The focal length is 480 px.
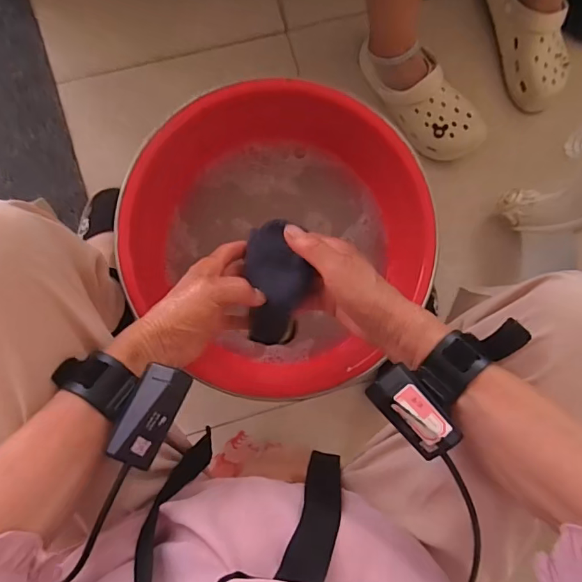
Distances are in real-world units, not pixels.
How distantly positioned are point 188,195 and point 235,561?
1.443 feet

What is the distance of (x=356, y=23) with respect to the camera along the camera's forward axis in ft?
2.732

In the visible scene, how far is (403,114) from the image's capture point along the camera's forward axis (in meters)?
0.803

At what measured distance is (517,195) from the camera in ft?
2.555

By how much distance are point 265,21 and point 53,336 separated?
69.9cm

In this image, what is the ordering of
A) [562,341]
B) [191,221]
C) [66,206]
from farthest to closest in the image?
[66,206]
[191,221]
[562,341]

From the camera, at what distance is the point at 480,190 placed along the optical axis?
2.744ft

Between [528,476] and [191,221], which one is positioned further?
[191,221]

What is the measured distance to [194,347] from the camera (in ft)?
1.292

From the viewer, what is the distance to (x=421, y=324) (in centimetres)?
36.1

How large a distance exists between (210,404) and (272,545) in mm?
463

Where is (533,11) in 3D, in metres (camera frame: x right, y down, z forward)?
(0.388, -0.443, 0.796)

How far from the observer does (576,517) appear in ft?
0.944

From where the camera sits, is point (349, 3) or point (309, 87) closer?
point (309, 87)

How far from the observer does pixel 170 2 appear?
80.3cm

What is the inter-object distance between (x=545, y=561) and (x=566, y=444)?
0.265ft

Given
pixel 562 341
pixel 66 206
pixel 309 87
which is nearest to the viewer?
pixel 562 341

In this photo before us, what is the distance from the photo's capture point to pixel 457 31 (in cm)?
93.5

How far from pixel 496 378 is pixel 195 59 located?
727 millimetres

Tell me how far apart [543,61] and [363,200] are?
45.5 cm

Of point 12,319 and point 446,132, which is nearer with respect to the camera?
point 12,319

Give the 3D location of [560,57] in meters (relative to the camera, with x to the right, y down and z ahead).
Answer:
(0.447, -0.382, 0.815)

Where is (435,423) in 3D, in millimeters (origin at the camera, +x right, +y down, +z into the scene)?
(102, 94, 328)
